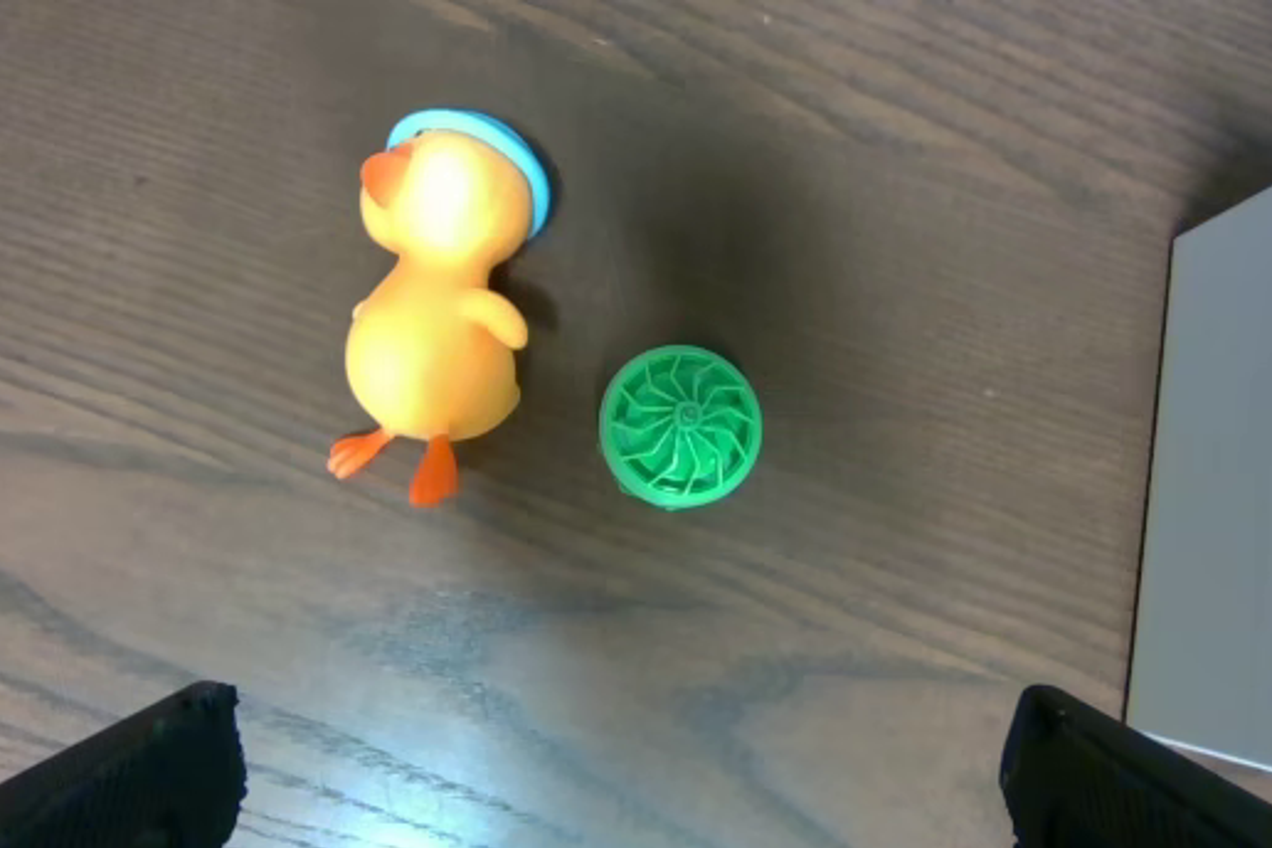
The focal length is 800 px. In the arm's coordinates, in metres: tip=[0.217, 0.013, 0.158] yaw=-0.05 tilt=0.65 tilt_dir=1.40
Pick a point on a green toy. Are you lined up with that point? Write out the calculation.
Green toy: at (681, 407)
Spot straight below the gripper: (557, 645)
Gap right in the image ≈ 0.035 m
Gap up in the image ≈ 0.074 m
Image right, in the arm's axes = (cos(yaw), sin(yaw)) = (cos(-0.05), sin(-0.05)) = (0.999, -0.050)
Image up, in the arm's axes = (-sin(yaw), cos(yaw)) = (0.050, 0.999)
Move = gap right · image right + gap up · image up = 0.035 · (0.999, -0.050) + 0.074 · (0.050, 0.999) = (0.039, 0.072) m
Target = tip + move = (0.217, 0.013) + (0.039, 0.072) = (0.256, 0.085) m
Distance to move = √(0.039² + 0.072²) = 0.082 m
Lined up (within 0.02 m)? 0.082 ≥ 0.02, so no
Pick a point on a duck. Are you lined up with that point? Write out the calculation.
Duck: at (454, 188)
Spot straight below the gripper: (557, 645)
Gap right in the image ≈ -0.036 m
Gap up in the image ≈ 0.134 m
Image right, in the arm's axes = (cos(yaw), sin(yaw)) = (cos(-0.05), sin(-0.05)) = (0.999, -0.050)
Image up, in the arm's axes = (-sin(yaw), cos(yaw)) = (0.050, 0.999)
Move = gap right · image right + gap up · image up = -0.036 · (0.999, -0.050) + 0.134 · (0.050, 0.999) = (-0.029, 0.136) m
Target = tip + move = (0.217, 0.013) + (-0.029, 0.136) = (0.188, 0.149) m
Distance to move = √((-0.029)² + 0.136²) = 0.139 m
Lined up (within 0.02 m)? 0.139 ≥ 0.02, so no
